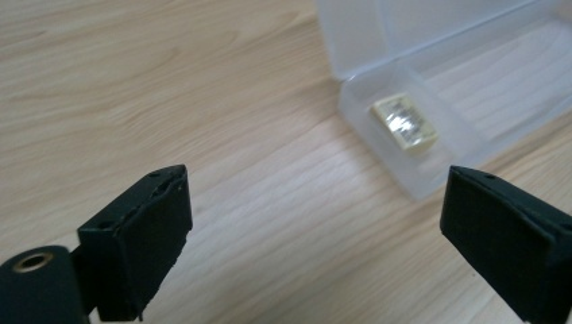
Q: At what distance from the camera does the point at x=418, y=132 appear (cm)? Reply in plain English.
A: In this image, the depth of the point at x=418, y=132 is roughly 16.2 centimetres.
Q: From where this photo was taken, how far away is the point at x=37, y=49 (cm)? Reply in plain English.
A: The distance from the camera to the point at x=37, y=49 is 19.1 centimetres.
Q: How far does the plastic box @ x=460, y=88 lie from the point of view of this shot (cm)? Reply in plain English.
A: The z-distance from the camera to the plastic box @ x=460, y=88 is 18.7 centimetres.
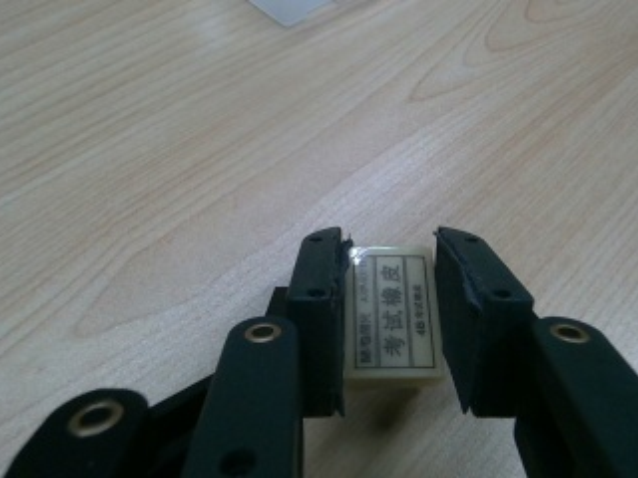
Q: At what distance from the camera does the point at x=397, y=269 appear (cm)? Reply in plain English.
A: In this image, the depth of the point at x=397, y=269 is roughly 9.7 centimetres.
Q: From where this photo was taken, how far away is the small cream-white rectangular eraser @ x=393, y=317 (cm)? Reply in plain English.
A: The distance from the camera to the small cream-white rectangular eraser @ x=393, y=317 is 9.1 centimetres.
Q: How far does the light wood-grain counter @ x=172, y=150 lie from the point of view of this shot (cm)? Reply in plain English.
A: The z-distance from the camera to the light wood-grain counter @ x=172, y=150 is 14.5 centimetres.
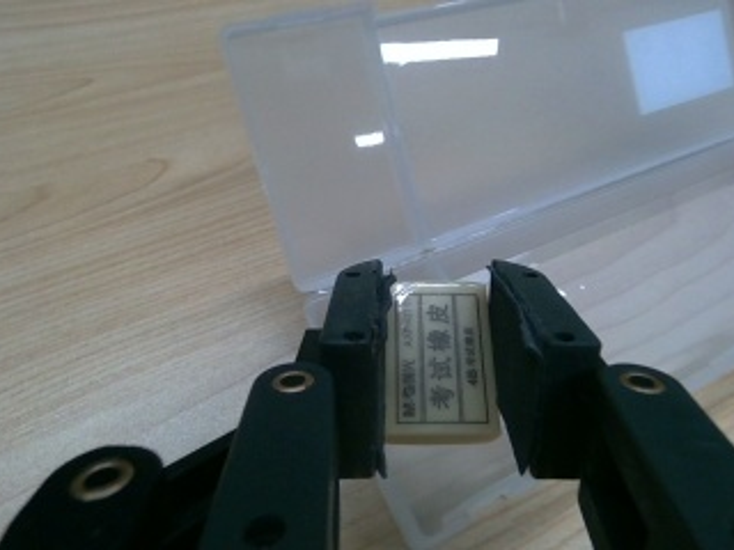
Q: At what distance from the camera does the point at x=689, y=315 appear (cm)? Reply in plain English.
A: In this image, the depth of the point at x=689, y=315 is roughly 17.1 centimetres.
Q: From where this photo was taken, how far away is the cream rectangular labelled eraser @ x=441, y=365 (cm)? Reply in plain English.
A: The distance from the camera to the cream rectangular labelled eraser @ x=441, y=365 is 9.7 centimetres.
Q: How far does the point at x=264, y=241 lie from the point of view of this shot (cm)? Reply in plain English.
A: The z-distance from the camera to the point at x=264, y=241 is 17.8 centimetres.
